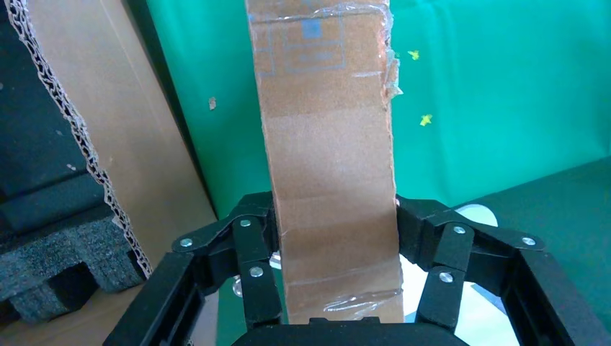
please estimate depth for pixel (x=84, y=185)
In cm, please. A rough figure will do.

34 cm.

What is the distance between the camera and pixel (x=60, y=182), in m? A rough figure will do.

0.34 m.

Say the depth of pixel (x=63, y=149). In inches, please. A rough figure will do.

13 in.

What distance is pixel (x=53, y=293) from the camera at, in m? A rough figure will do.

0.26 m.

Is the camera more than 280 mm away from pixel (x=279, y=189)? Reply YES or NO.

NO.

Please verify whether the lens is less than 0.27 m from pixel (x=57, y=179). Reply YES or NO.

NO.

